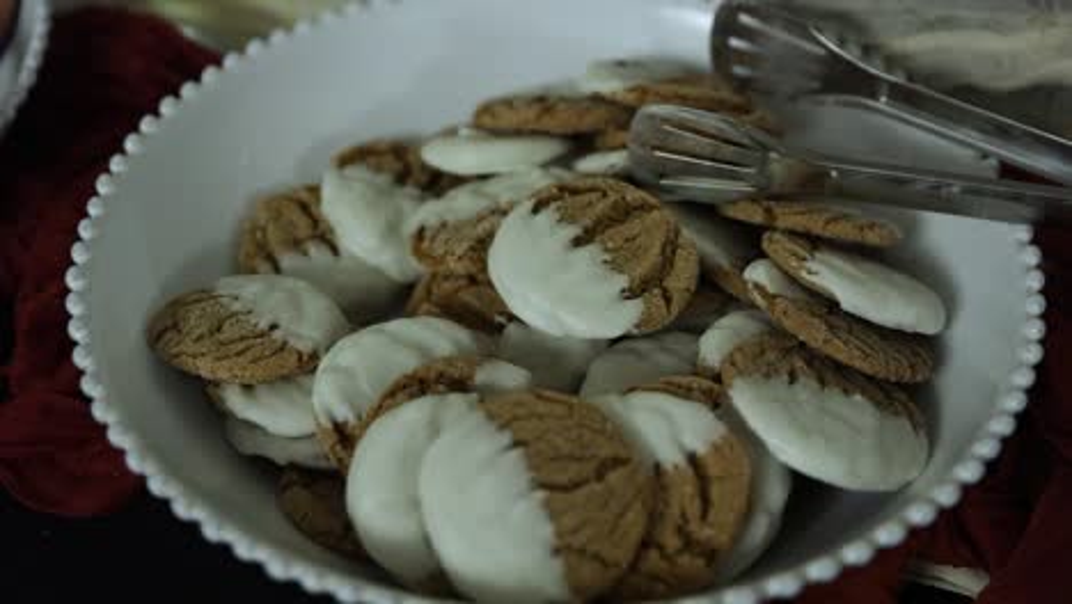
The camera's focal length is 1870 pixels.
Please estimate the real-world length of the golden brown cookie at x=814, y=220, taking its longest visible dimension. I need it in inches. close to 2.0 inches
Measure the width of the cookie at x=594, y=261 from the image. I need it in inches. I'd put it at 2.3 inches.
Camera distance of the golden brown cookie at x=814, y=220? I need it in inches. I'd say 20.4 inches.
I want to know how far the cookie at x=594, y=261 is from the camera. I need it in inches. Approximately 20.3 inches.
